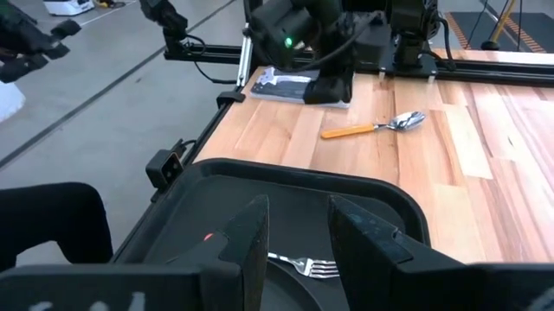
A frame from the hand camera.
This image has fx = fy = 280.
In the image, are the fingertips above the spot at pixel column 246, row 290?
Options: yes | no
yes
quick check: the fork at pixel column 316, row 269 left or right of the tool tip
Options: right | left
right
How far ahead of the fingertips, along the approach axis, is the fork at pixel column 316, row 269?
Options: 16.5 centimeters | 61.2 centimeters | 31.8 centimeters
16.5 centimeters
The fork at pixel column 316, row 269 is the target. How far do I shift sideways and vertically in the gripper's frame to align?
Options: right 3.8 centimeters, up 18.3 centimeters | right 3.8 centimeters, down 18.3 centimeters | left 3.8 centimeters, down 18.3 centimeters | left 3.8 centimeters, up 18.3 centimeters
right 3.8 centimeters, down 18.3 centimeters
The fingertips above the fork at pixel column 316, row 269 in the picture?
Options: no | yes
yes
